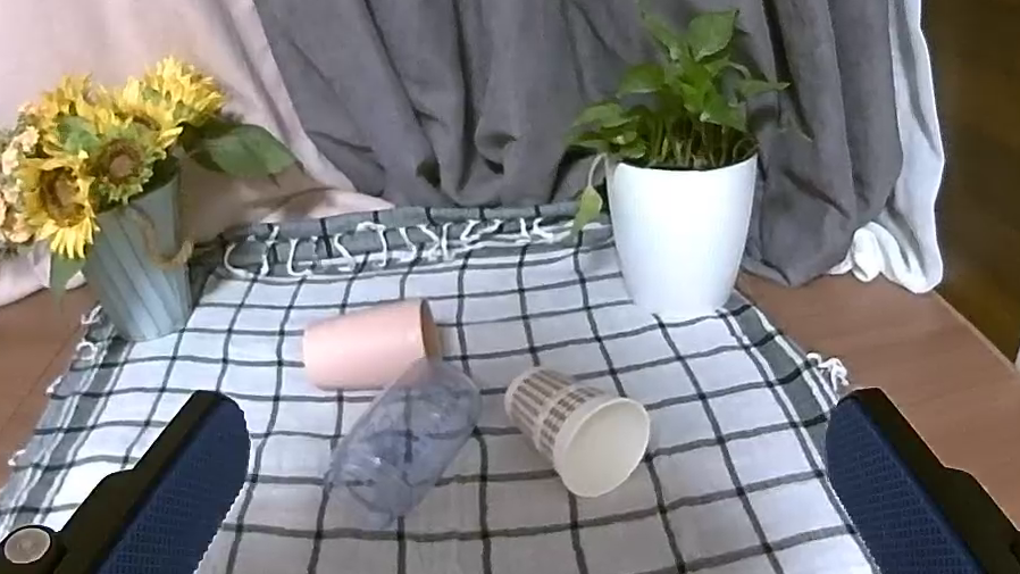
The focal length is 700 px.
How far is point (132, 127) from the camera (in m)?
0.548
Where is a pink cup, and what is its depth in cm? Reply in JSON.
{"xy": [358, 349], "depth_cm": 54.4}
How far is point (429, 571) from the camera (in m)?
0.391
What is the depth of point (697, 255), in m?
0.608
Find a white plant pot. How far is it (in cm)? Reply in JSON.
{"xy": [680, 226], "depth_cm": 59.3}
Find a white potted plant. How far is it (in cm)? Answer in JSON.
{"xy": [674, 139], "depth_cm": 61.1}
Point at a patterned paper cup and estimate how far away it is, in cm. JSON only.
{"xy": [592, 432], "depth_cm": 43.8}
